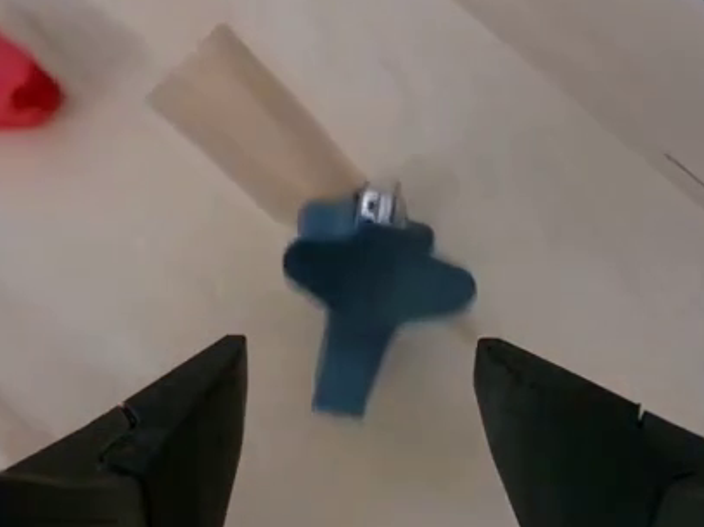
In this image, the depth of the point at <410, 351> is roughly sixteen centimetres.
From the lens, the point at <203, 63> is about sixteen centimetres away.
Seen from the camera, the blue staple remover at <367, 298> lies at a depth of twelve centimetres.
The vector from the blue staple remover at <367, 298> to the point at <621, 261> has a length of nine centimetres.
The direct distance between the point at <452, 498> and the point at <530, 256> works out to seven centimetres.
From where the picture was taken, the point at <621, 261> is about seventeen centimetres away.
